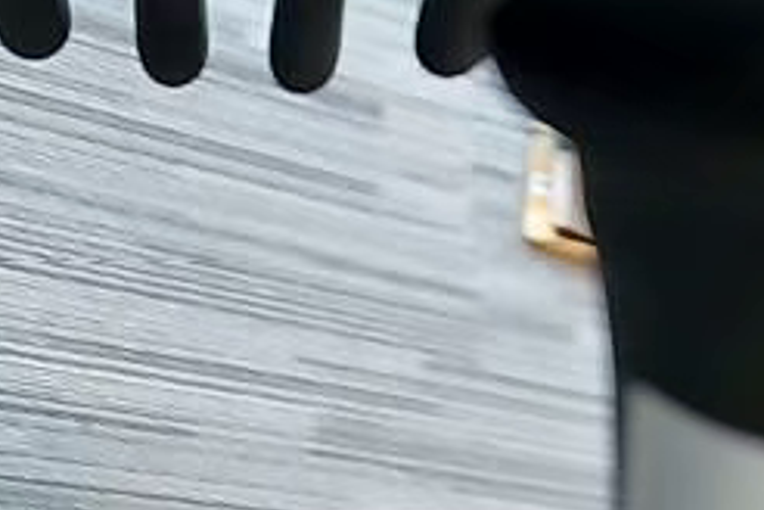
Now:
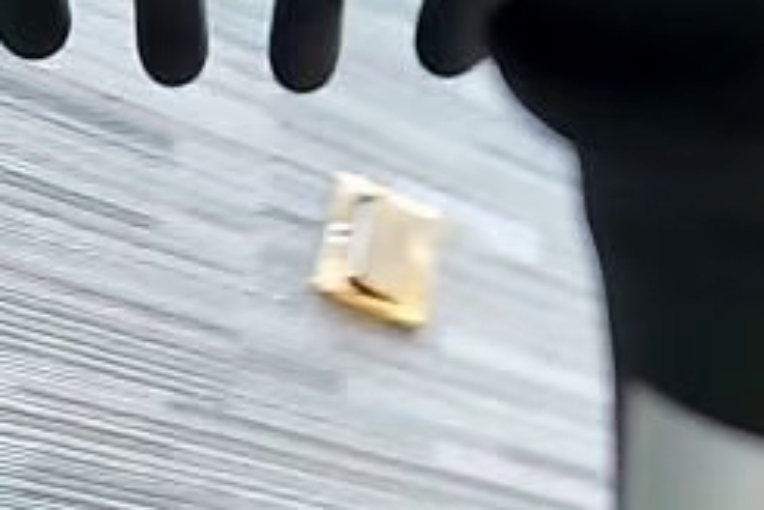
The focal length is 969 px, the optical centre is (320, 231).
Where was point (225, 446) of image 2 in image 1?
[482, 405]
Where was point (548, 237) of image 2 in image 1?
hidden
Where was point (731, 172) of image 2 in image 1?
on the gripper
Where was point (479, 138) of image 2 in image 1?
hidden
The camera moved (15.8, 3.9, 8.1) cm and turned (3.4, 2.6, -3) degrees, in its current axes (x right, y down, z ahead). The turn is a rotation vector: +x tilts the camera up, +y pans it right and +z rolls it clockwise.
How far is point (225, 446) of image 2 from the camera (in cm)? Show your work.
Match in image 1: (482, 405)
Lens distortion: small
Corrected for the turn = (482, 405) rotated by (-3.4, -2.6, 3) degrees = (428, 471)
Parallax in x = 428 - 225 = 203 px
Pixels from centre = 428 - 320 = 108 px
Depth = (focal length × move right - pixels from centre × move ahead) / parallax = (969 × 15.8 - 108 × 8.1) / 203 = (15310.2 - 874.8) / 203 = 14435.4 / 203 = 71.1 cm
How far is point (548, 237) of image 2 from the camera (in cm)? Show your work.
Match in image 1: hidden, so can't triangulate
Depth by eye ≈ 90.0 cm
